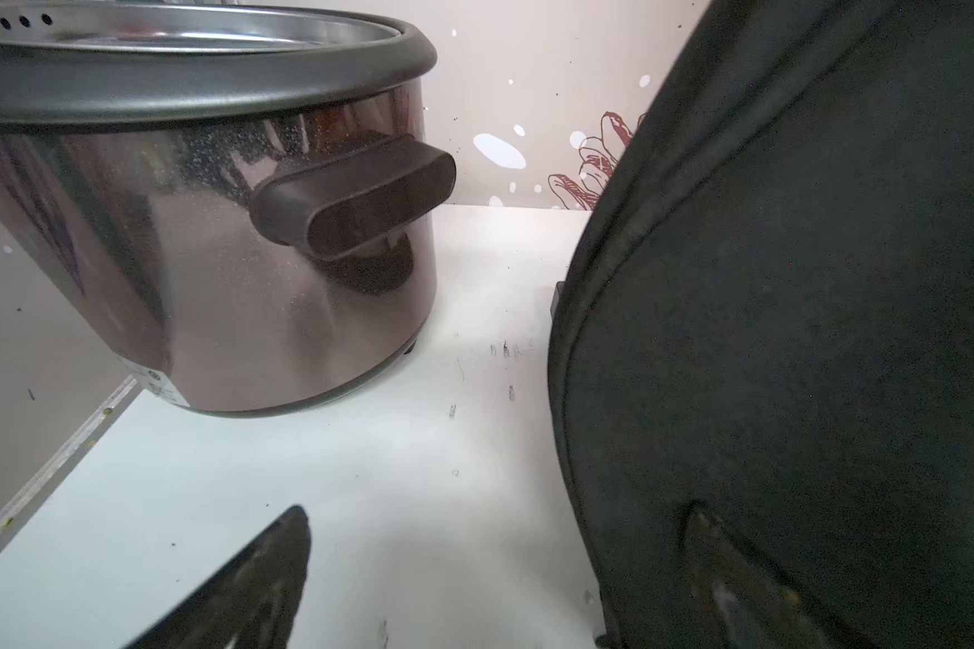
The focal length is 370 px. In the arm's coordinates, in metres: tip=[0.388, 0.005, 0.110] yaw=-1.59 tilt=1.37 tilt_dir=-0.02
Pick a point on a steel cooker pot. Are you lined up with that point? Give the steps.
Steel cooker pot: pixel (200, 159)
Where the gripper would land if it went straight down: (488, 635)
Offset right in the picture ≈ -0.097 m
Offset up in the picture ≈ 0.079 m
Picture right, in the arm's axes = (cos(yaw), sin(yaw)) = (cos(-1.59), sin(-1.59)) = (-0.019, -1.000)
Picture up, in the arm's axes = (-sin(yaw), cos(yaw)) = (1.000, -0.019)
Move = offset right × picture right + offset up × picture up = -0.097 × (-0.019, -1.000) + 0.079 × (1.000, -0.019) = (0.081, 0.095) m
Target = tip + move = (0.388, 0.005) + (0.081, 0.095) = (0.469, 0.100) m
Length of the move = √(0.081² + 0.095²) = 0.125 m
Lined up (within 0.02 m)? 0.125 ≥ 0.02, so no
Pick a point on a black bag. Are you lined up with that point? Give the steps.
Black bag: pixel (807, 91)
Where the gripper would land if it went straight down: (488, 635)
Offset right in the picture ≈ 0.050 m
Offset up in the picture ≈ 0.028 m
Picture right, in the arm's axes = (cos(yaw), sin(yaw)) = (cos(-1.59), sin(-1.59)) = (-0.019, -1.000)
Picture up, in the arm's axes = (-sin(yaw), cos(yaw)) = (1.000, -0.019)
Move = offset right × picture right + offset up × picture up = 0.050 × (-0.019, -1.000) + 0.028 × (1.000, -0.019) = (0.027, -0.051) m
Target = tip + move = (0.388, 0.005) + (0.027, -0.051) = (0.415, -0.046) m
Length of the move = √(0.027² + (-0.051)²) = 0.058 m
Lined up (within 0.02 m)? 0.058 ≥ 0.02, so no
